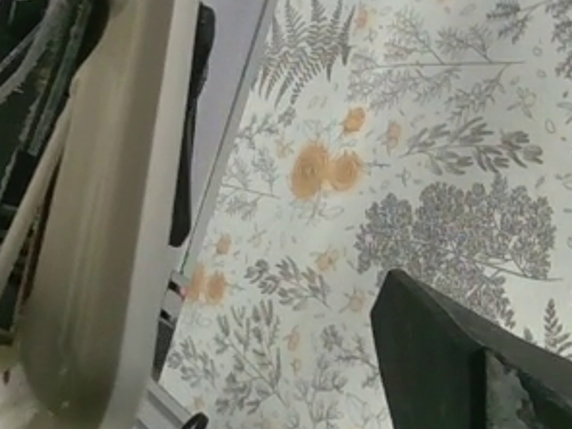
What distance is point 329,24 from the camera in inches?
26.55

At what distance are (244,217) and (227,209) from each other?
0.03 m

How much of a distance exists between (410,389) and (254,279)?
1.799 feet

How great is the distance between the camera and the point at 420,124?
57.0cm

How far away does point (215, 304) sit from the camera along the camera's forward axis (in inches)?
28.15

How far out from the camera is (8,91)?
19.8 centimetres

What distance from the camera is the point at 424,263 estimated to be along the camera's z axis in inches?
21.37

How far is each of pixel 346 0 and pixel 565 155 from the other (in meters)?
0.25

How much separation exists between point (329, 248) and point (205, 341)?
0.533 ft

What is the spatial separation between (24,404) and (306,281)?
493mm

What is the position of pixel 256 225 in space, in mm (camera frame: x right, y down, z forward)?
(-27, 9, 696)

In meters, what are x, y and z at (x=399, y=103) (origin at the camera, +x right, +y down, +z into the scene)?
(0.075, -0.077, 0.590)

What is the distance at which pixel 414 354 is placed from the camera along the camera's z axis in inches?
5.19

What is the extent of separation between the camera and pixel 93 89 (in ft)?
0.57

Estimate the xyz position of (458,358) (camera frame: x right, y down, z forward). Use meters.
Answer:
(0.022, 0.019, 0.113)

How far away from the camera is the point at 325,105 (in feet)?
2.15

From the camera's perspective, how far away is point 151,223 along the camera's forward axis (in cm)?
14.6

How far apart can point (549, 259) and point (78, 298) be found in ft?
1.24
